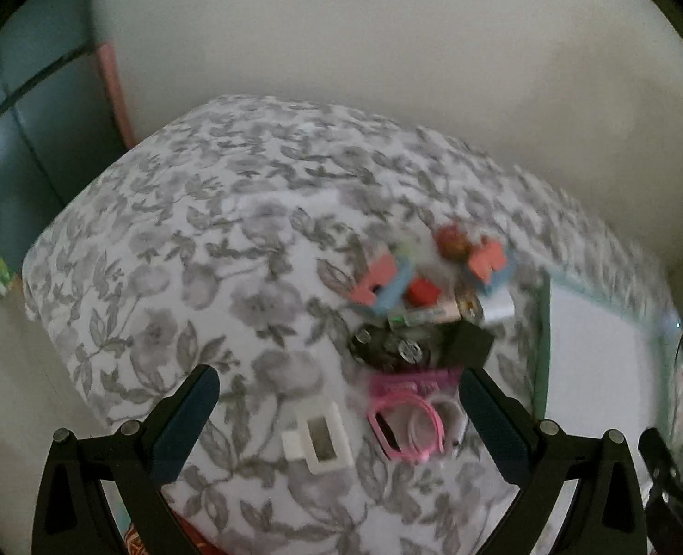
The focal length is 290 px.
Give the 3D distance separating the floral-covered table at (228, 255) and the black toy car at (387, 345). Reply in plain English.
The distance from the floral-covered table at (228, 255) to the black toy car at (387, 345) is 20.4 cm.
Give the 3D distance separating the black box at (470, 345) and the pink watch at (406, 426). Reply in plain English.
The distance from the black box at (470, 345) to the pink watch at (406, 426) is 8.9 cm.
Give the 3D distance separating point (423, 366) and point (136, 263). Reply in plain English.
The distance from point (423, 366) to point (136, 263) is 35.7 cm.
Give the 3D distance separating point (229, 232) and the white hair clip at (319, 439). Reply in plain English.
The distance from point (229, 232) to the white hair clip at (319, 439) is 25.6 cm.
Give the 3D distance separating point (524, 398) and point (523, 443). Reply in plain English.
The distance from point (524, 398) to point (523, 443) is 22.1 cm.
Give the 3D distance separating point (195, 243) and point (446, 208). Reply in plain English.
The distance from point (195, 243) to point (446, 208) is 32.8 cm.
